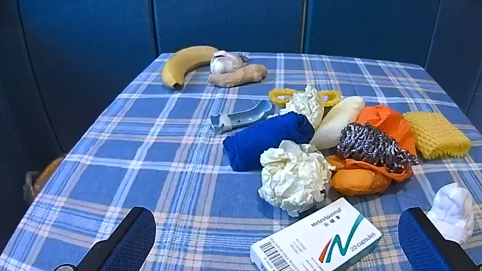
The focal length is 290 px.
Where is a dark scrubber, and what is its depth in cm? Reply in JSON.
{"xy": [372, 148], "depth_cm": 25.8}
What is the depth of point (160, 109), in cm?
37.8
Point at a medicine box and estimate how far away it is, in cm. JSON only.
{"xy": [316, 251], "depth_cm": 19.2}
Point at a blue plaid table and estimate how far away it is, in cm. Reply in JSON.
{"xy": [174, 181], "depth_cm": 26.9}
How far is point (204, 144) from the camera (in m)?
0.320
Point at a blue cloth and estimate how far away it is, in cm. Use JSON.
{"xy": [270, 141], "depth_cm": 26.2}
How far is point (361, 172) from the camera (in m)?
0.247
